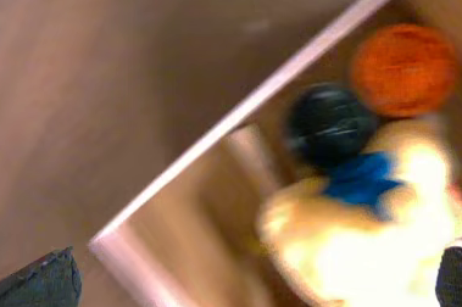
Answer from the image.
the orange spoked round toy at (404, 66)_width	2.4 inches
lens-to-orange spoked round toy at (404, 66) distance	9.1 inches
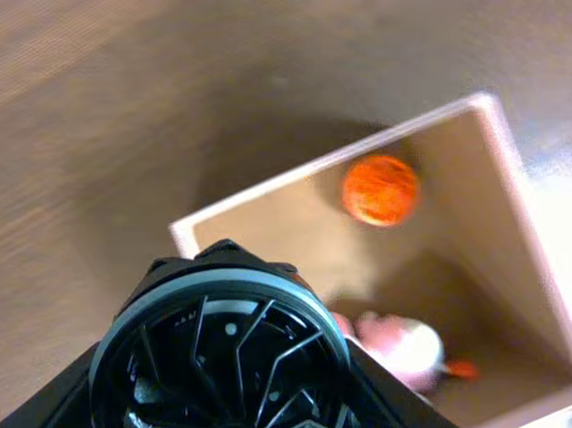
the orange toy at (381, 181)_width	2.1 inches
lens-to-orange toy at (381, 181) distance	11.6 inches
